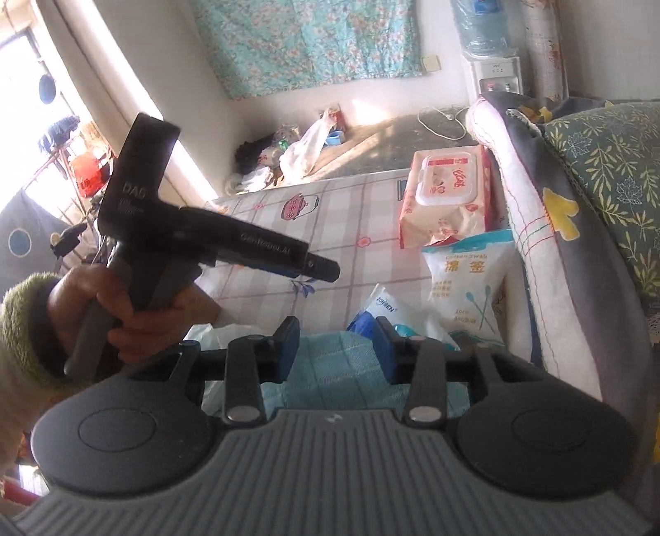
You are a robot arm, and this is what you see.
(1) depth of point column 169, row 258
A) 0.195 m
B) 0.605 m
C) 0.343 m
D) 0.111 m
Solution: A
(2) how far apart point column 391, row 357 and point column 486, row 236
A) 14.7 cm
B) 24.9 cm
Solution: B
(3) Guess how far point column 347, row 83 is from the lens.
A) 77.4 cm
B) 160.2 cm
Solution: B
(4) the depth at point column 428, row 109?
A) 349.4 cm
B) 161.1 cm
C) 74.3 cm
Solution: B
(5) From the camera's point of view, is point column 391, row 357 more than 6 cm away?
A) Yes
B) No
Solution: A
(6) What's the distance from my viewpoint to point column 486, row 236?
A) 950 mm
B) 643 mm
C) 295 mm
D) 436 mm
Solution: C
